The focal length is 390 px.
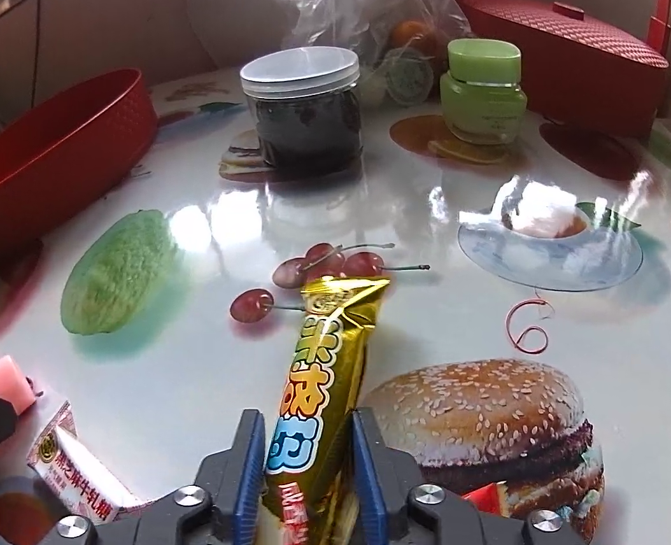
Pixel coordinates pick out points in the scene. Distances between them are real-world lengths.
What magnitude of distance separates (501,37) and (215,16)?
309 millimetres

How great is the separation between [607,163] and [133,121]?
0.35 m

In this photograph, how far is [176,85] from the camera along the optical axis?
1.273 feet

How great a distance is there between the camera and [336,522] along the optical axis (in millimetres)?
92

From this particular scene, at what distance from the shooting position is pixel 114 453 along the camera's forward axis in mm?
123

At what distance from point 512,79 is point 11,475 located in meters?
0.34

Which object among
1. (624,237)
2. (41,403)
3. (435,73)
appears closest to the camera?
(41,403)

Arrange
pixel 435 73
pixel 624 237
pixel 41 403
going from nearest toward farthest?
pixel 41 403
pixel 624 237
pixel 435 73

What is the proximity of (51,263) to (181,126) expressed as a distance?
163 mm

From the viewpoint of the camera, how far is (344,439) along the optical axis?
10.9 centimetres

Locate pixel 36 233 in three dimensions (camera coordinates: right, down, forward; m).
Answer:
(-0.214, -0.035, 0.223)

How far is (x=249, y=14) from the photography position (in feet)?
1.22

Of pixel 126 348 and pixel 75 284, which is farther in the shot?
pixel 75 284

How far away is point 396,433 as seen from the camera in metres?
0.12

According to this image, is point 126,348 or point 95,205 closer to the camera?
point 126,348

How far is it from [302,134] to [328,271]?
93 mm

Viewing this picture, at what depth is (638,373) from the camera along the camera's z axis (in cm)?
12.5

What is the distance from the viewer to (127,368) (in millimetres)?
149

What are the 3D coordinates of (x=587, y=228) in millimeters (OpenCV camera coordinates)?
(138, -28, 181)

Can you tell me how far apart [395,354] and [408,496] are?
0.07 meters

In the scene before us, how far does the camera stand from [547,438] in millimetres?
115

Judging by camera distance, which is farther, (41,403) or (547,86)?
(547,86)

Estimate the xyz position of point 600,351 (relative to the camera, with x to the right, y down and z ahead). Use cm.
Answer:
(11.2, 2.9, 13.4)
